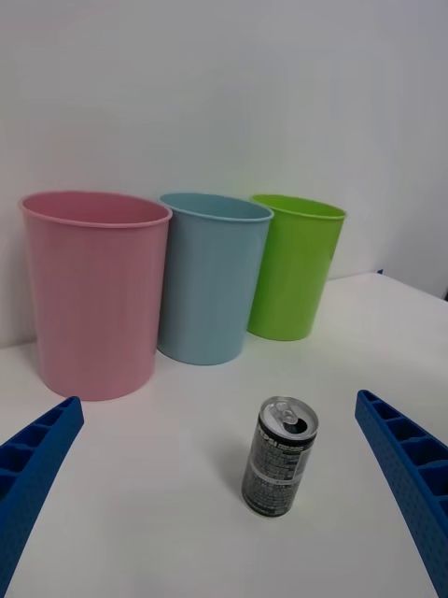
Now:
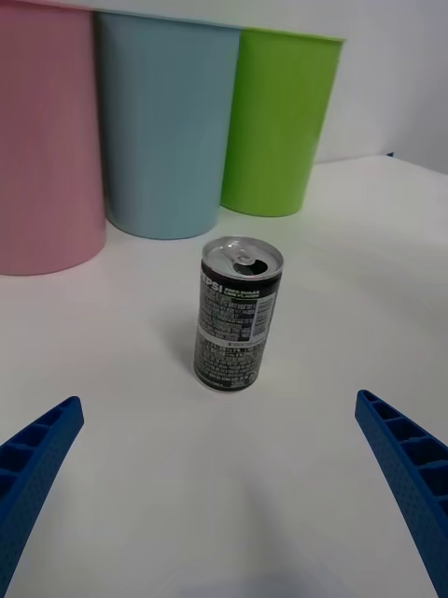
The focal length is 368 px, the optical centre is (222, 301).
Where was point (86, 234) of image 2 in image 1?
[145, 366]
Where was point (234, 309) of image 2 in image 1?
[284, 458]
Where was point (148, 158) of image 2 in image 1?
[197, 306]
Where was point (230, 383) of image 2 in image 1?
[274, 510]
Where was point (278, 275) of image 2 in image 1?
[315, 434]
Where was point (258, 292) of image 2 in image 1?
[302, 447]
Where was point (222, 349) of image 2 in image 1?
[271, 485]
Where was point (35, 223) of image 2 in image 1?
[111, 362]
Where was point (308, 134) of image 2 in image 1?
[318, 279]
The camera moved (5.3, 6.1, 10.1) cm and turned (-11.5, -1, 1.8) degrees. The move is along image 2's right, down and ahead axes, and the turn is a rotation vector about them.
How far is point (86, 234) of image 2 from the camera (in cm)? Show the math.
Same point in image 1: (145, 366)
Lens distortion: small
Without the rotation = (145, 366) rotated by (11.5, 1, -1.8) degrees = (154, 294)
Shift in x = 154 − 86 = 68 px
Pixels from centre = 154 − 222 = -68 px
Depth = (focal length × move right − pixels from centre × move ahead) ÷ shift = (368 × 5.3 − (-68) × 10.1) ÷ 68 = (1950.4 − (-686.8)) ÷ 68 = 2637.2 ÷ 68 = 38.8 cm
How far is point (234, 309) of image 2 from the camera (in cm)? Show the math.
Same point in image 1: (284, 458)
Lens distortion: small
Without the rotation = (284, 458) rotated by (11.5, 1, -1.8) degrees = (290, 375)
Shift in y = 375 − 309 = 66 px
Pixels from centre = 375 − 301 = 74 px
Depth = (focal length × move down − pixels from centre × move ahead) ÷ shift = (368 × 6.1 − 74 × 10.1) ÷ 66 = (2244.8 − 747.4) ÷ 66 = 1497.4 ÷ 66 = 22.7 cm
